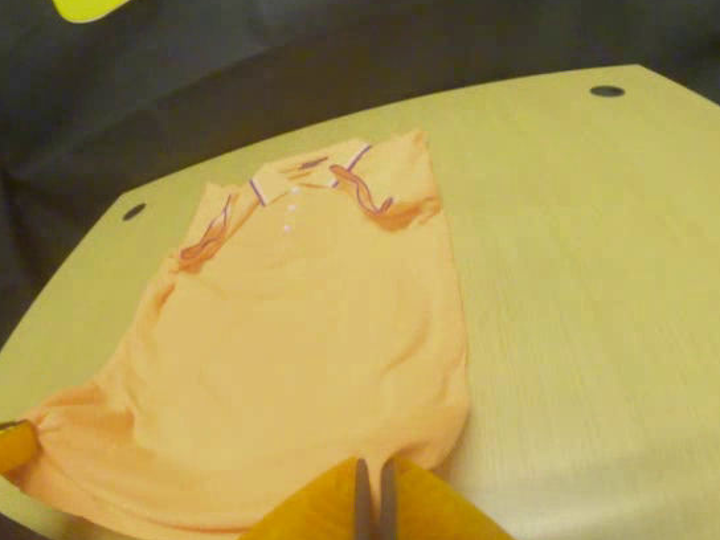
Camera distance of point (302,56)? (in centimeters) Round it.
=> about 66 cm
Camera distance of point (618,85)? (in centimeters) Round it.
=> about 52 cm
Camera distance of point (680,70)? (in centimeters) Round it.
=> about 53 cm
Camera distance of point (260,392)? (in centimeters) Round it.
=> about 28 cm
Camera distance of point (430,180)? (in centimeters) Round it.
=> about 43 cm
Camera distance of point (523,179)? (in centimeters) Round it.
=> about 39 cm
